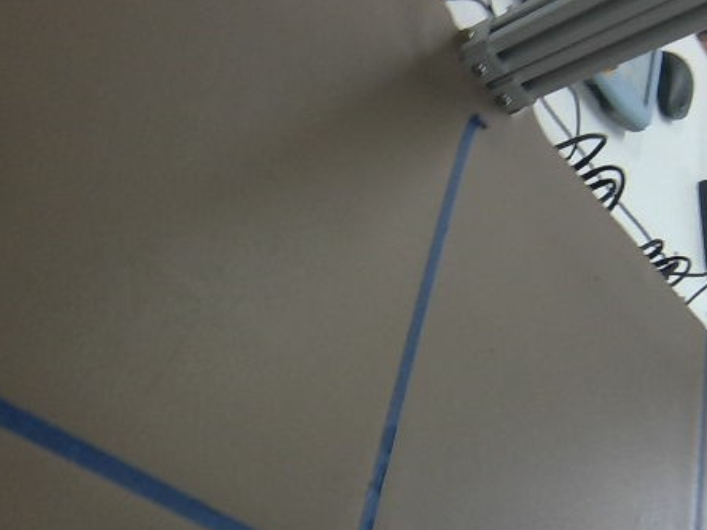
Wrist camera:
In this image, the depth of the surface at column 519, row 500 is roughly 492 millimeters.
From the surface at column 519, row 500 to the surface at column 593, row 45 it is 306 millimeters.
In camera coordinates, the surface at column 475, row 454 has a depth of 470 millimeters.
